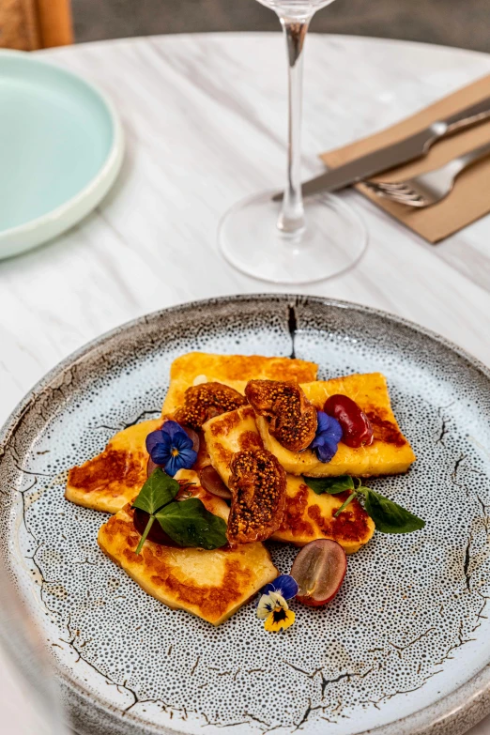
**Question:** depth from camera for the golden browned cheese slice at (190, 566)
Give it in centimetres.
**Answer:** 50.0 centimetres

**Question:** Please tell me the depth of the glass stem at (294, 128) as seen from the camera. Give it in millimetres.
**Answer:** 656 millimetres

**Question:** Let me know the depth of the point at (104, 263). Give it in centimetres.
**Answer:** 69.3 centimetres

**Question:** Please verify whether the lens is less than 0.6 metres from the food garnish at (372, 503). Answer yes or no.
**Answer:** Yes

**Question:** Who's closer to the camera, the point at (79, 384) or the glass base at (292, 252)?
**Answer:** The point at (79, 384)

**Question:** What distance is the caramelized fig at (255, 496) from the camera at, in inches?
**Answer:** 19.5 inches

